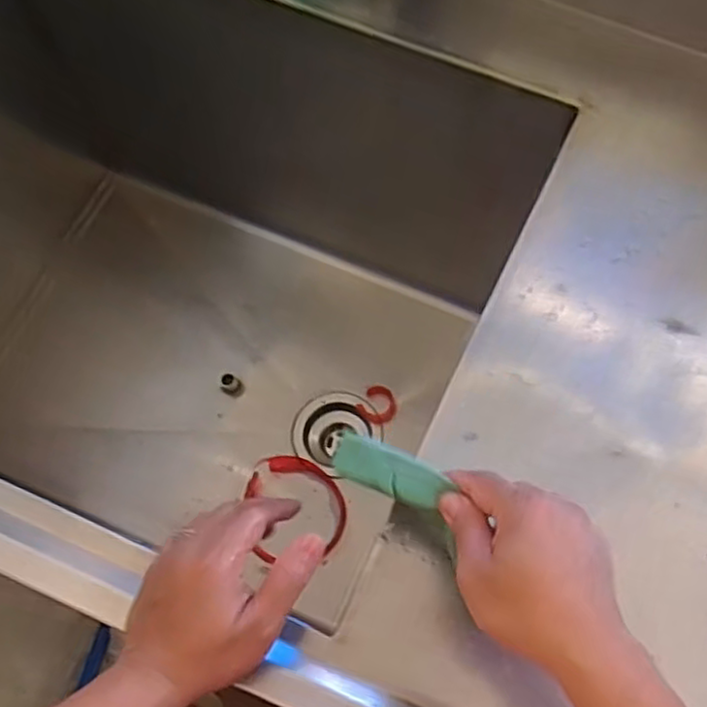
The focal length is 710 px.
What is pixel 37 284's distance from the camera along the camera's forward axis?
102.8 cm

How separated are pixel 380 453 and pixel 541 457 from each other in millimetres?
134

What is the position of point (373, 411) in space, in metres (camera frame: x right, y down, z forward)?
(0.030, 0.084, 0.927)

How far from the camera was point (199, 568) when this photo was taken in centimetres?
39.8

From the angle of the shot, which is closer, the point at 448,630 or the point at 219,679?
the point at 219,679

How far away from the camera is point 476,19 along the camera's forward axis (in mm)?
695

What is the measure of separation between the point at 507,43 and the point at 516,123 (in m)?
0.117

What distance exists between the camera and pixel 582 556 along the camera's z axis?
34.8 centimetres

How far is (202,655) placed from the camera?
38.7 centimetres

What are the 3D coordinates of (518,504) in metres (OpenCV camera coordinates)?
(0.089, 0.083, 0.366)

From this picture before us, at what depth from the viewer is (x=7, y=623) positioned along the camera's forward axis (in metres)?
1.185

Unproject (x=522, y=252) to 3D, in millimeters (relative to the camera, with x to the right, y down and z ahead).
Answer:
(131, -71, 553)

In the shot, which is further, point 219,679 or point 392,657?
point 392,657

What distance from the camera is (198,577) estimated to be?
396 mm

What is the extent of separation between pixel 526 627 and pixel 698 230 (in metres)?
0.363

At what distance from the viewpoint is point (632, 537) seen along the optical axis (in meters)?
0.456

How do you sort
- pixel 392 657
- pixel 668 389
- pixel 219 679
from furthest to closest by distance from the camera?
pixel 668 389 → pixel 392 657 → pixel 219 679

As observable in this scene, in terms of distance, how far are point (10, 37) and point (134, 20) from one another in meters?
0.135

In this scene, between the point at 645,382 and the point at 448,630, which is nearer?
the point at 448,630

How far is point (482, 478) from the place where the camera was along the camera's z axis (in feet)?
1.316

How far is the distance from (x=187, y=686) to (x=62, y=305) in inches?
29.44

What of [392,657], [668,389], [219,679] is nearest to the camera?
[219,679]

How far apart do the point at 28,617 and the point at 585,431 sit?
1087 millimetres
